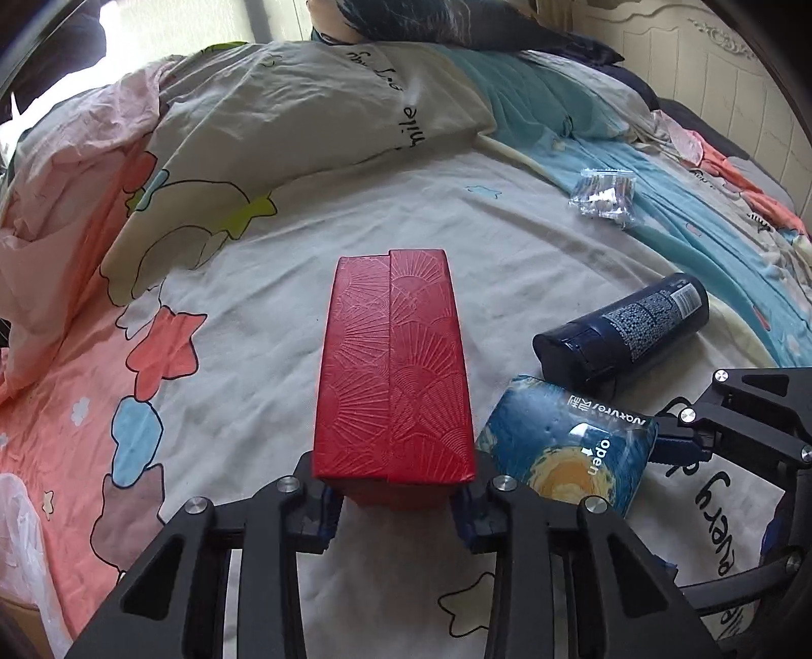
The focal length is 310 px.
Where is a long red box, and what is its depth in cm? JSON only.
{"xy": [393, 442], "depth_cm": 6.2}
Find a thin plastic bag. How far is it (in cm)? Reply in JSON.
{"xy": [604, 193], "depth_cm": 18.0}
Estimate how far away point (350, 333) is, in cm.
7.9
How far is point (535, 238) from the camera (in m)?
0.19
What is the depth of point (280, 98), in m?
0.20
